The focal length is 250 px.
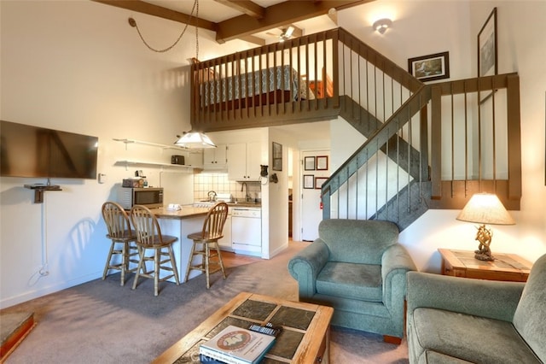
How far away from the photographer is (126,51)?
3.61 m

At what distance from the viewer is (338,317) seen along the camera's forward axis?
204 cm

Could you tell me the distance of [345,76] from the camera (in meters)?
3.93

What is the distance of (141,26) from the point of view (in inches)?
150

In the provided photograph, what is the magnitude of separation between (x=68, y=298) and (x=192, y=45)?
436 centimetres

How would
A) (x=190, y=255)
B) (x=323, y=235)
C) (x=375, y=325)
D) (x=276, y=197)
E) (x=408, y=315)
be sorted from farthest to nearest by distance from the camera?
(x=276, y=197), (x=190, y=255), (x=323, y=235), (x=375, y=325), (x=408, y=315)

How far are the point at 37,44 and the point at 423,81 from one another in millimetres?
4782

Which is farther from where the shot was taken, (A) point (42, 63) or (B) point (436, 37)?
(B) point (436, 37)

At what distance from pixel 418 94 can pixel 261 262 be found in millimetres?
3070

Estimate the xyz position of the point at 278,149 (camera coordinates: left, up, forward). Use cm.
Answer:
(-10, 59, 454)

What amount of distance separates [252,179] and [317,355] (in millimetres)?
3617

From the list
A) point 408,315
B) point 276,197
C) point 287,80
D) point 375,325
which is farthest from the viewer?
point 276,197

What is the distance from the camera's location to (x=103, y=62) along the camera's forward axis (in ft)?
10.9

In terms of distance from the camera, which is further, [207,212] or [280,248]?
[280,248]

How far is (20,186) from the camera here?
2.61m

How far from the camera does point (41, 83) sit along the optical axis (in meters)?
2.75

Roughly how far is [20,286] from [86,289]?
58 cm

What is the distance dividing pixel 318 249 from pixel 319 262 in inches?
6.8

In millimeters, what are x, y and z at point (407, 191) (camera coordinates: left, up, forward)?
(-1378, -101, 2594)

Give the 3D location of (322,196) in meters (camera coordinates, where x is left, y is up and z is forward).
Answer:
(-0.60, -0.17, 3.07)

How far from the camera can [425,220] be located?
2.67m

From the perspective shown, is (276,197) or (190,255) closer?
(190,255)

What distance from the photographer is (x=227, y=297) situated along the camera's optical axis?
2.71m
